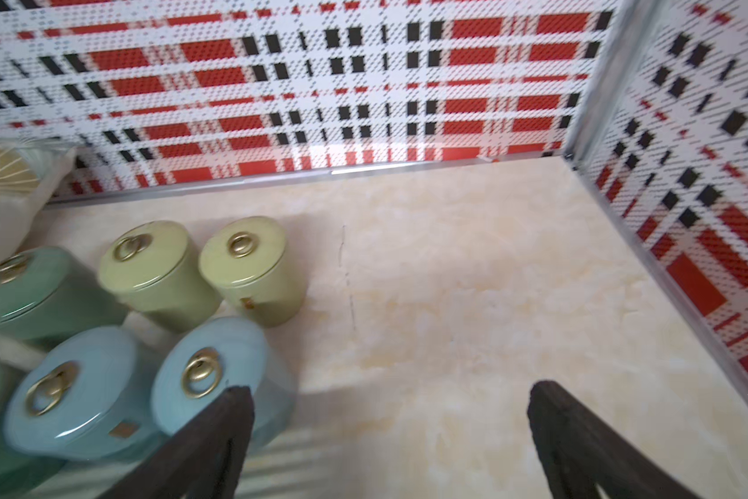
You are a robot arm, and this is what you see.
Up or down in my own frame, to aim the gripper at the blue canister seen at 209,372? down
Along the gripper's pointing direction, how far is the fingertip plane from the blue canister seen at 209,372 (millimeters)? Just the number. 87
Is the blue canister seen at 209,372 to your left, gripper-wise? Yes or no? yes
